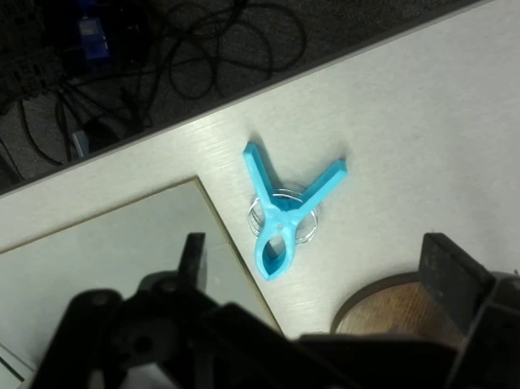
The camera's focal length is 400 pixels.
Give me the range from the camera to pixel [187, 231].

around 0.361 m

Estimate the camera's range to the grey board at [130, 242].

around 0.373 m

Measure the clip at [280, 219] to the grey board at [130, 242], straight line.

around 0.150 m

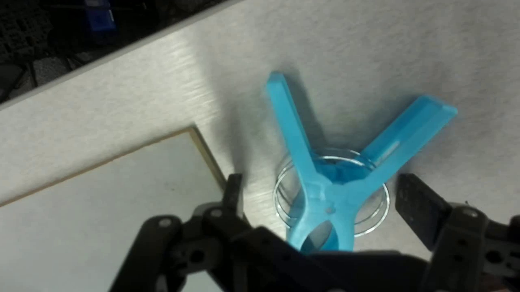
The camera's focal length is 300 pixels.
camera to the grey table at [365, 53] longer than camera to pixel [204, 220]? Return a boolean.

true

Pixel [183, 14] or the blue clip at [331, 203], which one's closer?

the blue clip at [331, 203]

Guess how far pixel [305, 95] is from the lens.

around 0.148 m

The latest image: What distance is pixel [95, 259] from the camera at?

around 0.197 m

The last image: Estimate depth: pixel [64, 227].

around 0.187 m

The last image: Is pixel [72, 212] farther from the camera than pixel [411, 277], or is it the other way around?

pixel [72, 212]

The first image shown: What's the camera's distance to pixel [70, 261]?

around 0.392 m

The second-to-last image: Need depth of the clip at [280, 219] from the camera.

around 0.330 m

